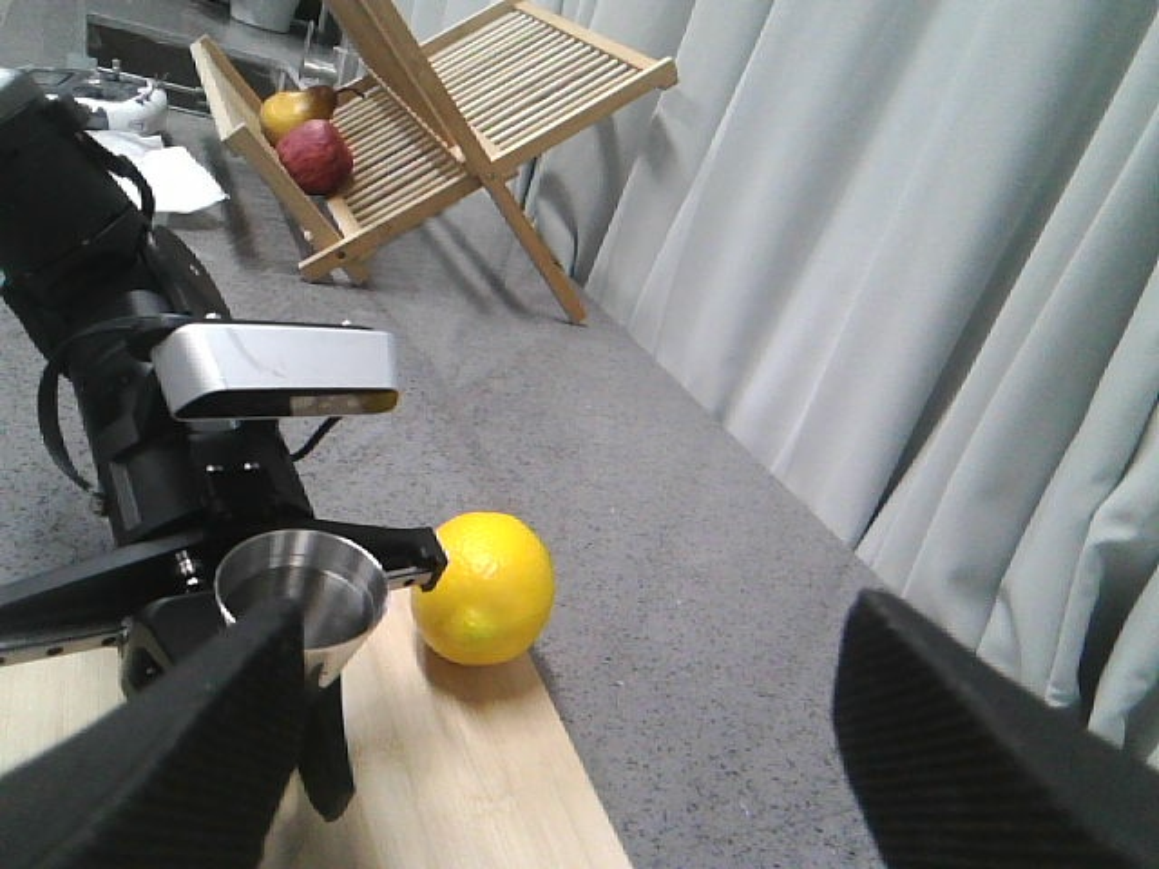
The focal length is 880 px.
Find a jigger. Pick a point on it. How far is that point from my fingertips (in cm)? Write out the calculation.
Where the fingertips would meet: at (591, 656), depth ≈ 11.7 cm
Jigger: at (316, 569), depth ≈ 26.7 cm
Forward = object depth - fingertip depth = 26.7 - 11.7 = 15.0 cm
Right of the fingertips ≈ -8.2 cm
Down from the fingertips ≈ 1.4 cm
Total distance = sqrt(forward^2 + right^2 + down^2) = sqrt(15.0^2 + (-8.2)^2 + 1.4^2) = 17.2 cm
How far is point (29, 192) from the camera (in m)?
0.325
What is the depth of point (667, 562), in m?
0.583
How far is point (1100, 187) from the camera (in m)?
0.525
